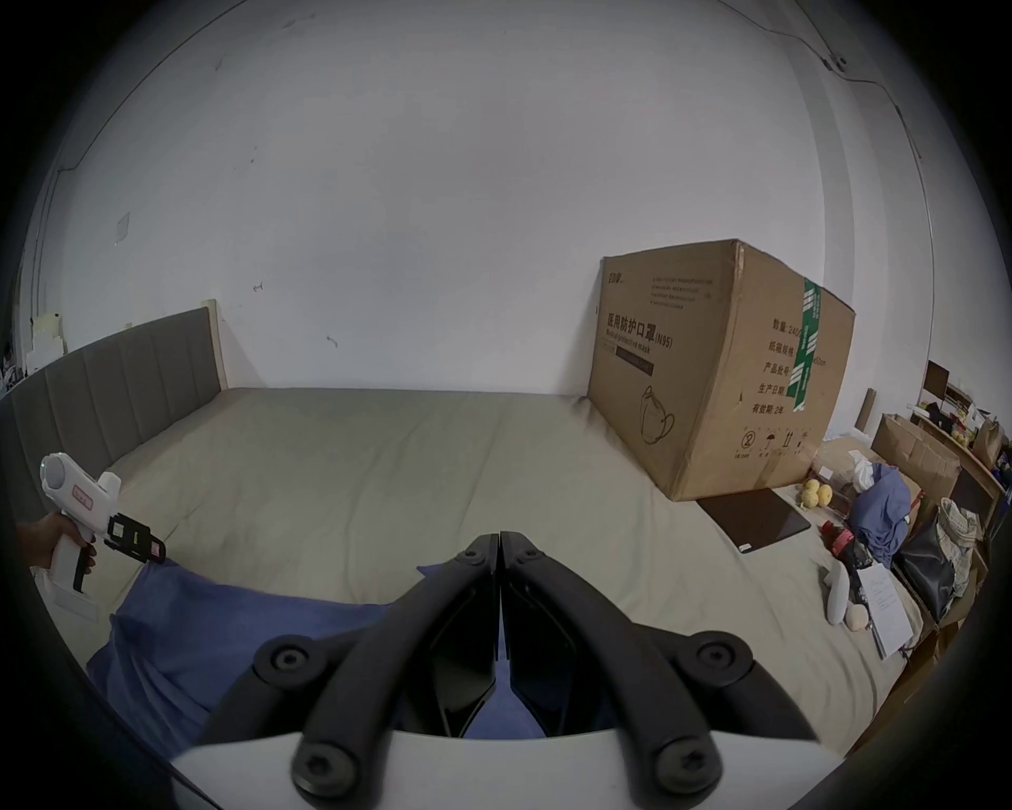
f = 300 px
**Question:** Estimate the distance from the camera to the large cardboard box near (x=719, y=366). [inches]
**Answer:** 16.4 in

